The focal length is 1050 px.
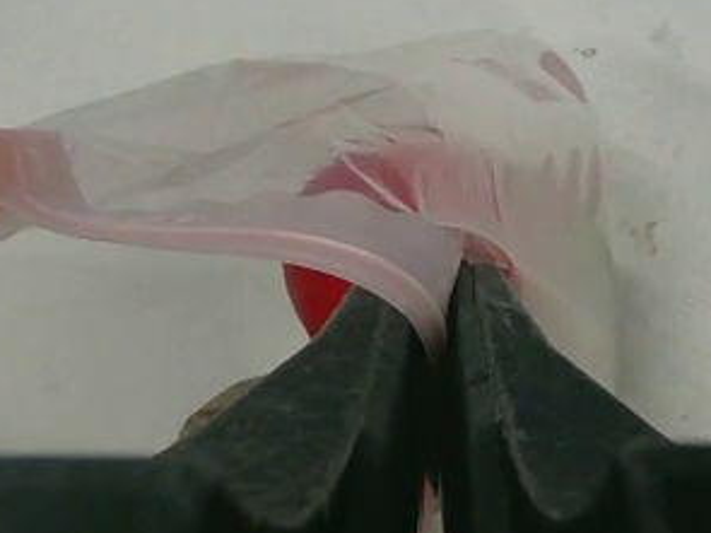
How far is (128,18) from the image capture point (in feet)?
1.98

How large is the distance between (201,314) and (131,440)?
7.0 cm

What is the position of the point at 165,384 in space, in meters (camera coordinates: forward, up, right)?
(0.549, -0.058, -0.094)

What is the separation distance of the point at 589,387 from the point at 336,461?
0.03 meters

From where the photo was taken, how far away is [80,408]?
0.56 m

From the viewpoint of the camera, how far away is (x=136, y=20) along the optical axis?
23.71 inches

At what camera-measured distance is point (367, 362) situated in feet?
0.33

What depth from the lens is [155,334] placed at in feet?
1.82

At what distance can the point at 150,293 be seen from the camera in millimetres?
562

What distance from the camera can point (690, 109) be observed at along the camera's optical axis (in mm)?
479

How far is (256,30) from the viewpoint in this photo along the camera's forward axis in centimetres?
57.2

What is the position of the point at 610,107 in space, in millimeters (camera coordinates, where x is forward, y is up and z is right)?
(493, 77, 124)

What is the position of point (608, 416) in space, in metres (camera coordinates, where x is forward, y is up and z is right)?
(0.087, -0.012, 0.021)

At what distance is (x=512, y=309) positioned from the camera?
0.381 ft

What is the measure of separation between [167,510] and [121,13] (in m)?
0.60
